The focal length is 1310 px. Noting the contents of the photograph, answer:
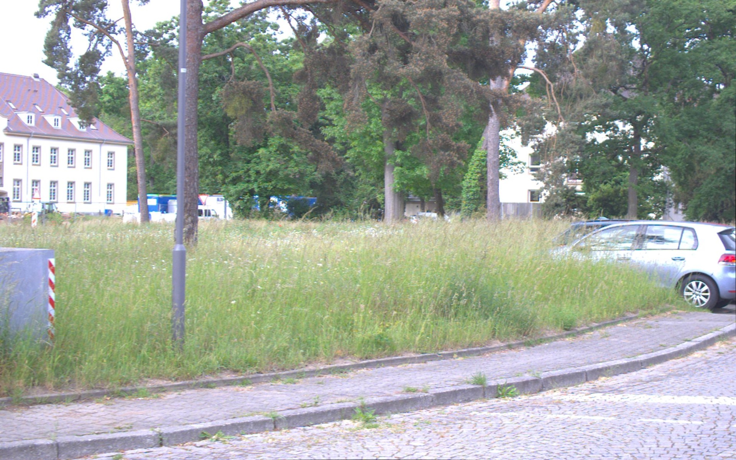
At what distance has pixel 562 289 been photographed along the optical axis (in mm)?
16935

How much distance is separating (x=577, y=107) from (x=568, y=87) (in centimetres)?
129

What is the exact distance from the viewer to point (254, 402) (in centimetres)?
1050

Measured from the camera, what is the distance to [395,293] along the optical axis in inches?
539

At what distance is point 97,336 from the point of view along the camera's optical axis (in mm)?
10722

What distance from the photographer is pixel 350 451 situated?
8.88 metres

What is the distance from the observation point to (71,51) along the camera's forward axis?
7385 centimetres

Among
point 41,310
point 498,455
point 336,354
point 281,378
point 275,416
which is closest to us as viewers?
point 498,455

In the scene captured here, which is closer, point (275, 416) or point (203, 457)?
point (203, 457)

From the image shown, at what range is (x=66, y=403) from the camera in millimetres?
9901

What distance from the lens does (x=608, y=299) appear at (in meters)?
17.5

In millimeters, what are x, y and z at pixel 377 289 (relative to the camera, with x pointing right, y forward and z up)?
(116, 13492, -653)

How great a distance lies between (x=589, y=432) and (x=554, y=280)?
23.1ft

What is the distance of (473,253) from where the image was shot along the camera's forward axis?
1609 cm

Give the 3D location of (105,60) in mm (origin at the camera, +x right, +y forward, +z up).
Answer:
(-14957, 75633, 9425)

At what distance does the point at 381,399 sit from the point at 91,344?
7.90 feet

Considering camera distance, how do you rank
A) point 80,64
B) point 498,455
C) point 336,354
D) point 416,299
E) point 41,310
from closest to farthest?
point 498,455, point 41,310, point 336,354, point 416,299, point 80,64

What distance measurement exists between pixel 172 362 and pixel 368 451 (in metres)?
2.60

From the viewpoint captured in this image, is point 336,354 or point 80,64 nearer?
point 336,354

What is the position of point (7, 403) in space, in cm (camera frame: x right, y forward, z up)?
(-264, 967, -130)

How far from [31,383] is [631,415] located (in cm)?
468

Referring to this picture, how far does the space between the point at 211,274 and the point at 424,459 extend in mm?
5830

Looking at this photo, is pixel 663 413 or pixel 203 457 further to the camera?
pixel 663 413
